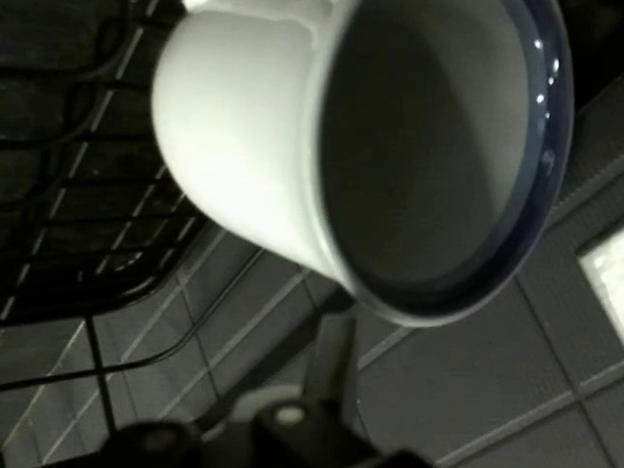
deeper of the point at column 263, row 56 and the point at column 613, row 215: point at column 613, row 215
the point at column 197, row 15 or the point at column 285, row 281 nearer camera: point at column 197, row 15
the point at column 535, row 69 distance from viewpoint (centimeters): 18.7
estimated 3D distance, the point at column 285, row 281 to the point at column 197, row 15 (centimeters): 15.2
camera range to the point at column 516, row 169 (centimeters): 19.5
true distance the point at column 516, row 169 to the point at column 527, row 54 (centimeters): 3.1
